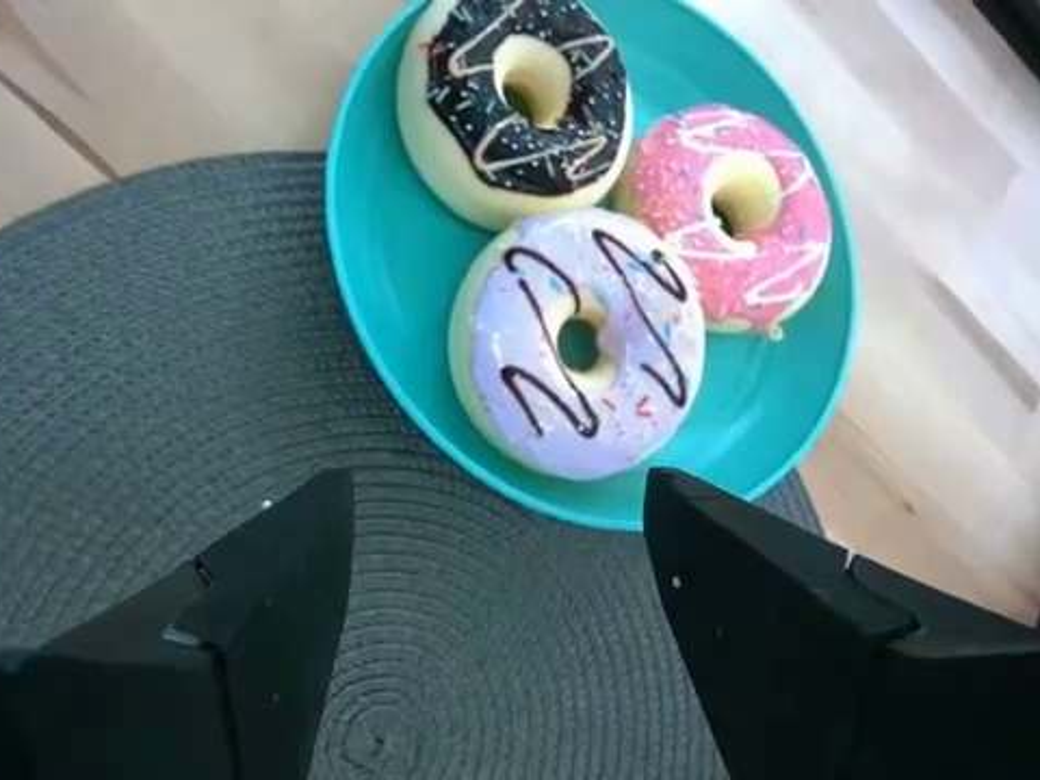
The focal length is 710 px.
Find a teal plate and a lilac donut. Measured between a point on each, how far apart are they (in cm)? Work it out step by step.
Teal plate: at (406, 248), depth ≈ 23.5 cm
Lilac donut: at (579, 263), depth ≈ 21.0 cm
Offset across the image ≈ 5.4 cm
Depth offset = 23.5 - 21.0 = 2.5 cm
Total distance = √(offset across the image² + depth offset²) = √(5.4² + 2.5²) = 6.0 cm
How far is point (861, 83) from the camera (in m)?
0.32
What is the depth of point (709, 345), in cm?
26.6
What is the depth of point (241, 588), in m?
0.07
